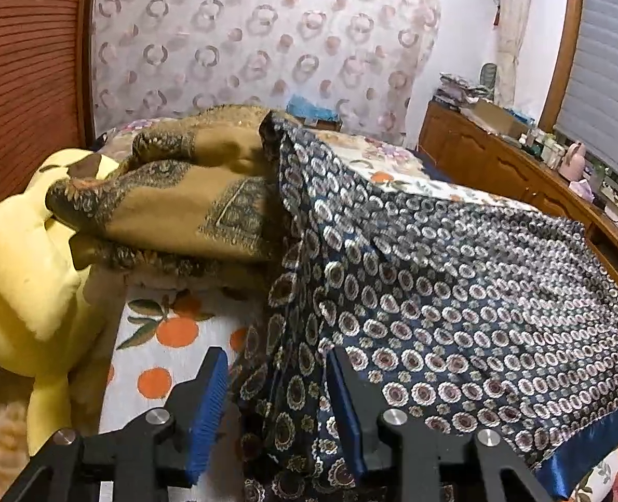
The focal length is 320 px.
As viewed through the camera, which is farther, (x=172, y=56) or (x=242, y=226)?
(x=172, y=56)

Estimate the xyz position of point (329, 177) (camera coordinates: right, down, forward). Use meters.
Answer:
(0.015, -0.052, 0.224)

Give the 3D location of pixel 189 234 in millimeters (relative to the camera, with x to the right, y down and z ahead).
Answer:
(-67, -10, 172)

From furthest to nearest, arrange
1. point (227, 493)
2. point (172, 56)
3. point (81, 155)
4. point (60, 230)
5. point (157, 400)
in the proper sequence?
point (172, 56), point (81, 155), point (60, 230), point (157, 400), point (227, 493)

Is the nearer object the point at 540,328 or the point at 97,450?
the point at 97,450

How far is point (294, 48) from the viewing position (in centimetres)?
162.9

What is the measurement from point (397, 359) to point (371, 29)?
2.067 m

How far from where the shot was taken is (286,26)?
153.4 cm

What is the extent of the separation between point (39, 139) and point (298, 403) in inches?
35.89

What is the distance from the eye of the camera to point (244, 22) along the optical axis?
146.4cm

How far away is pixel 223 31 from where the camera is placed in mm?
1467

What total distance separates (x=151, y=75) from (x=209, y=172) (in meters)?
1.797

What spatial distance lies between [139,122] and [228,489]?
1341 mm

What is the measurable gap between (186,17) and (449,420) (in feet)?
6.554

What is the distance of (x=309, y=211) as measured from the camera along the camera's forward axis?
179 mm

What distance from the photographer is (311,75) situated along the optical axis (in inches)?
69.02

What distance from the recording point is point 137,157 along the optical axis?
0.832ft

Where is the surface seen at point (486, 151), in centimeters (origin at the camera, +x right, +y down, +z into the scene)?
(102.4, -58.3, 157.6)

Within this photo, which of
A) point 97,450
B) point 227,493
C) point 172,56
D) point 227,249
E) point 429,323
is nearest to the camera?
point 97,450

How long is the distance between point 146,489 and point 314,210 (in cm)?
15.7

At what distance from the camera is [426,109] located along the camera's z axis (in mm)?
2044

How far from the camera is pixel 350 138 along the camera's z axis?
1.357 m
